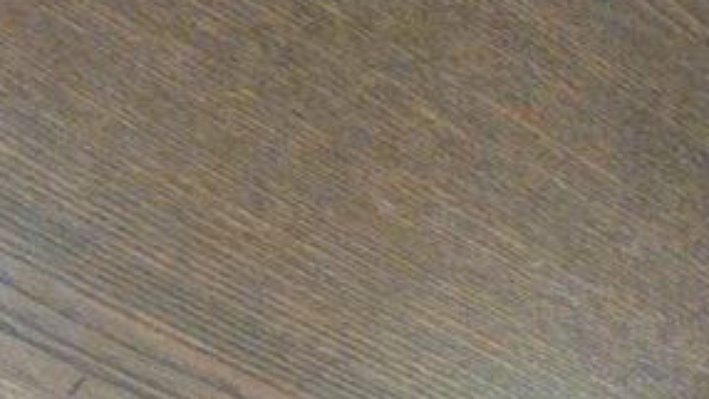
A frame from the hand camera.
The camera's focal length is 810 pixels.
### How far is the point at column 673, row 353 from where the picture was taken, in inches? Return JSON.
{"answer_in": 9}

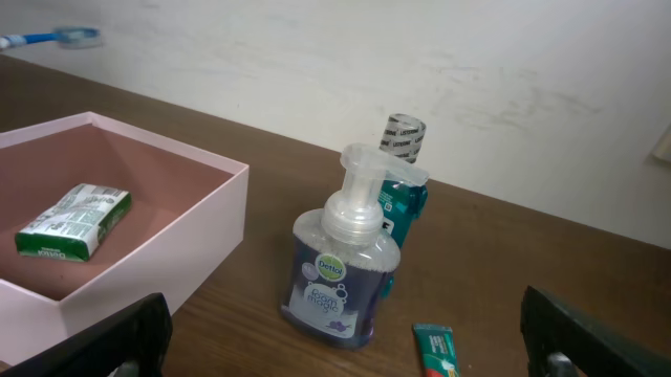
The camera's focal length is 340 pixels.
### How far is the point at column 645, row 285 from where the picture was taken, in inches? Return JSON.
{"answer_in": 18}

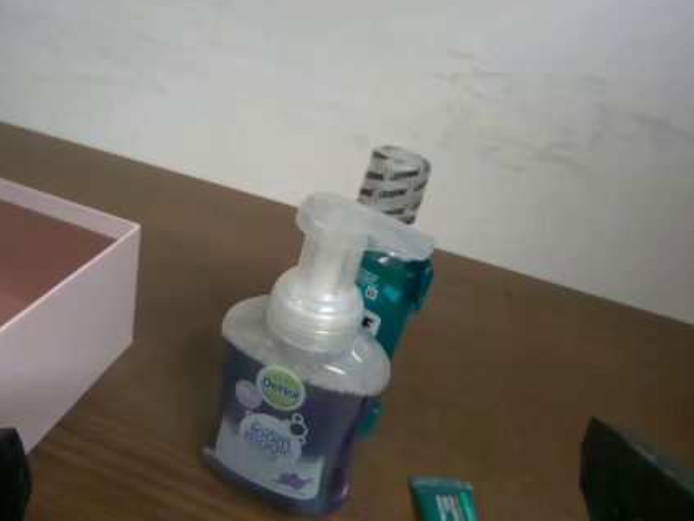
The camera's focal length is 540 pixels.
### How far is the point at column 335, row 131 from where the picture was taken, in inches? Return JSON.
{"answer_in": 23}

